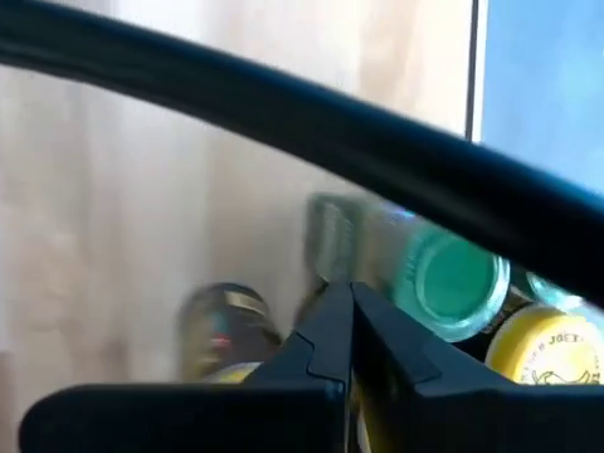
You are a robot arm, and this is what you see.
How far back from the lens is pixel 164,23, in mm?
194 mm
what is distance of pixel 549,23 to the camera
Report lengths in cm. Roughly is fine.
31 cm
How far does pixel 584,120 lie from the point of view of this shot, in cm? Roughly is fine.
35 cm
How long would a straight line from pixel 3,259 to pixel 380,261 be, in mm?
214 mm
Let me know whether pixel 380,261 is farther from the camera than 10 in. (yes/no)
No
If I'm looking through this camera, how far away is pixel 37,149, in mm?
226 mm
